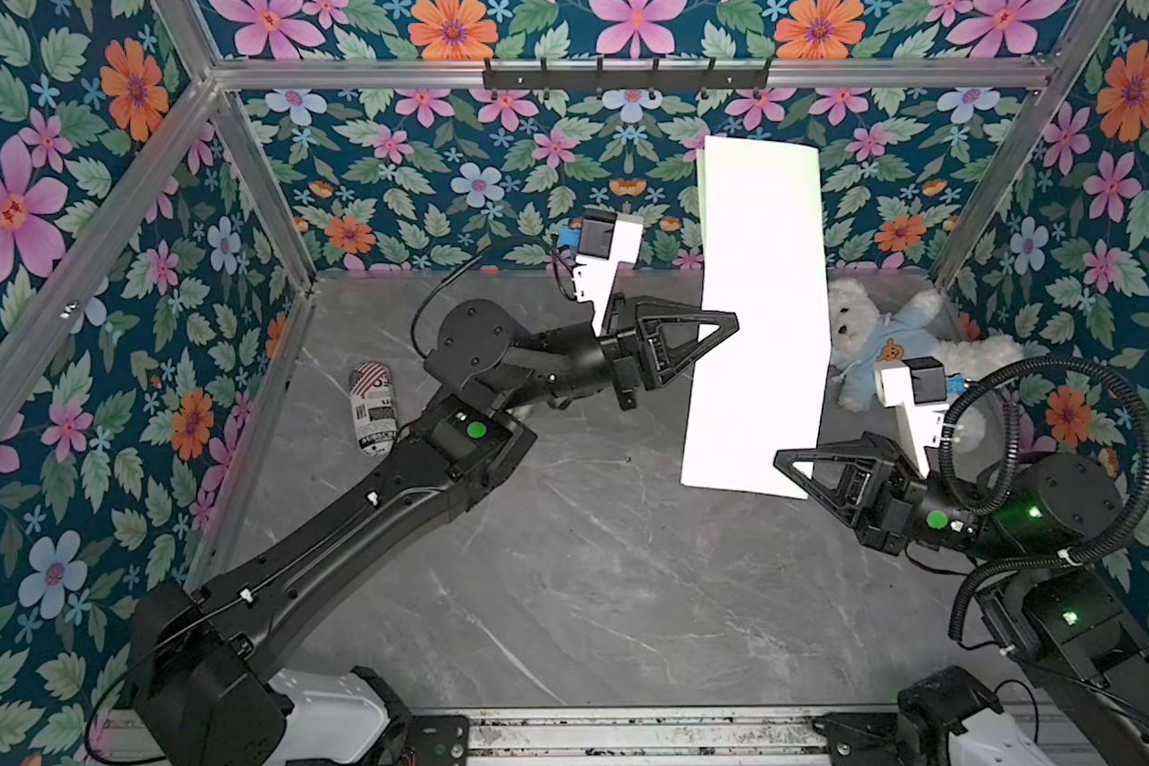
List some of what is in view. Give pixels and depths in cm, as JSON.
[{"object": "black hook rail", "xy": [545, 79], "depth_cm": 94.1}]
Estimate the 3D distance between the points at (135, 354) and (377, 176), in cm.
45.0
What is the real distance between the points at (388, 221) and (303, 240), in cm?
17.4
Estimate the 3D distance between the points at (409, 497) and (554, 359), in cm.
14.7
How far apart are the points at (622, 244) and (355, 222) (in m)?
0.825
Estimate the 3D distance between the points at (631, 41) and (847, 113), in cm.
35.3
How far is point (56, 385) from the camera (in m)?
0.716
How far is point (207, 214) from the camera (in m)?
0.987
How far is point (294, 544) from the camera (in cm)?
45.3
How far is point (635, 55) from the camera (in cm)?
94.9
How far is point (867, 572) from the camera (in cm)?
88.6
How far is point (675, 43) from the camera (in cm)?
93.5
